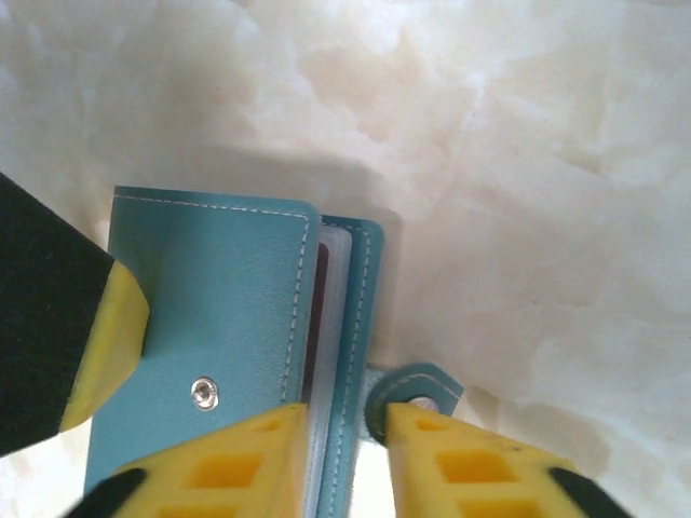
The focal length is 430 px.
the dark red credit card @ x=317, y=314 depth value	4.3 in
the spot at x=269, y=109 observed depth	5.0 in
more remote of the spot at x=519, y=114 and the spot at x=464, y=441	the spot at x=519, y=114
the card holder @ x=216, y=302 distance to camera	4.3 in
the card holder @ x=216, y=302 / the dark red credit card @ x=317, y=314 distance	1.0 in
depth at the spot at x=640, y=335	4.3 in
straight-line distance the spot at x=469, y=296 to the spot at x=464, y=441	2.0 in
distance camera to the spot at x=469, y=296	4.6 in
